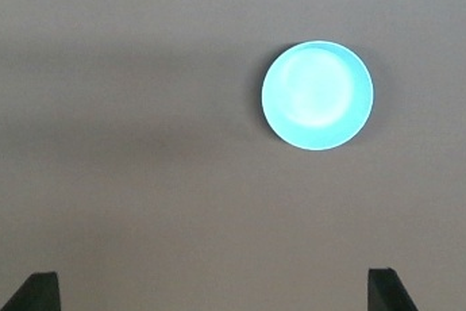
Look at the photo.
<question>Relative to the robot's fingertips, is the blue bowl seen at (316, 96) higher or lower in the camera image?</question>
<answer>Higher</answer>
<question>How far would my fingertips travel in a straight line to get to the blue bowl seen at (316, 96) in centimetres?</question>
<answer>About 44.1 cm</answer>
